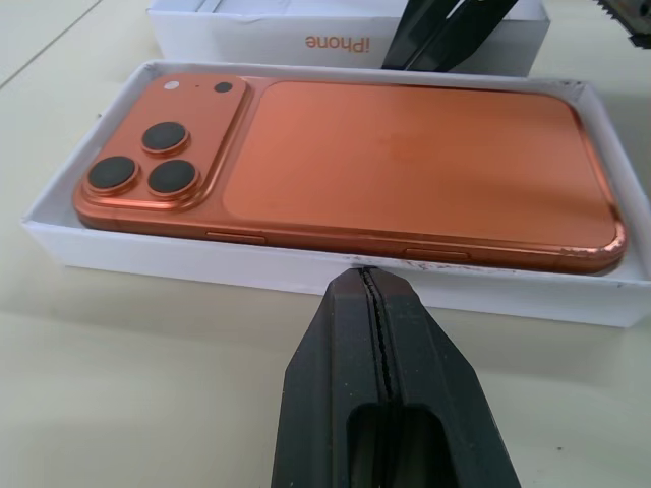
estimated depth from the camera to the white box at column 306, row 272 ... 105 millimetres
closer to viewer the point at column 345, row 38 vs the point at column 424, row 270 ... the point at column 424, row 270
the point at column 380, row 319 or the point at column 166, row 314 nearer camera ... the point at column 380, row 319
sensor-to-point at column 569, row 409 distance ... 97 millimetres
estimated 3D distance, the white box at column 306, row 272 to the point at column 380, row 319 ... 39 millimetres
